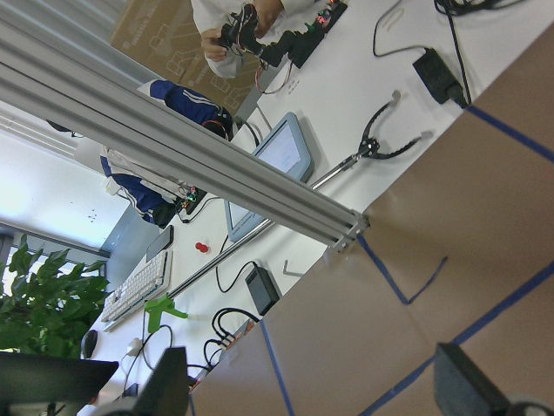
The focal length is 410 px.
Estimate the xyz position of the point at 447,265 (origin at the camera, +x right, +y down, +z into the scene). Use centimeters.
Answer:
(20.9, 7.1, 49.6)

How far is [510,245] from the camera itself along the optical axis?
44.9 centimetres

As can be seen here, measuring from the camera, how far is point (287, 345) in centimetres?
65.0

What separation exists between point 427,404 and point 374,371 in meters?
0.08

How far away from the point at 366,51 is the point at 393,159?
0.32m

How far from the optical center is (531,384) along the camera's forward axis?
1.272 ft

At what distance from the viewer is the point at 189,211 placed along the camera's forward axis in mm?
1267

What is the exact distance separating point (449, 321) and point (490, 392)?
39.4 cm

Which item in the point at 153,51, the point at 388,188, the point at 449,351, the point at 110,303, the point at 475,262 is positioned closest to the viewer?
the point at 449,351

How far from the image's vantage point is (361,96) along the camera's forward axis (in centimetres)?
85.5

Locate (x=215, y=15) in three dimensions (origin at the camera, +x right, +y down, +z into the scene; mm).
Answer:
(-210, -659, 1387)

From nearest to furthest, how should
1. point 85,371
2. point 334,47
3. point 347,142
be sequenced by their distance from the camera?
point 347,142 → point 85,371 → point 334,47

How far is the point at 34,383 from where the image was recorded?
0.88 m

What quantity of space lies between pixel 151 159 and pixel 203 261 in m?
0.70

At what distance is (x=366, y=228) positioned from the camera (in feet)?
1.99

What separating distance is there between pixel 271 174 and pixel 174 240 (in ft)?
2.83

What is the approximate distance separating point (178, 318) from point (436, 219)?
797 millimetres

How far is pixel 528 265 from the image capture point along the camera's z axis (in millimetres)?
429

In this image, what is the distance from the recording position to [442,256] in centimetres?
50.5

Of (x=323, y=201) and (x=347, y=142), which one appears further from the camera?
(x=347, y=142)

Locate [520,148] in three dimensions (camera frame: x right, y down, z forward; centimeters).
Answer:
(29.0, -7.1, 48.0)

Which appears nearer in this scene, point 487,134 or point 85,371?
point 487,134

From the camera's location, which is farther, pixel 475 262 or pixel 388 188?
pixel 388 188
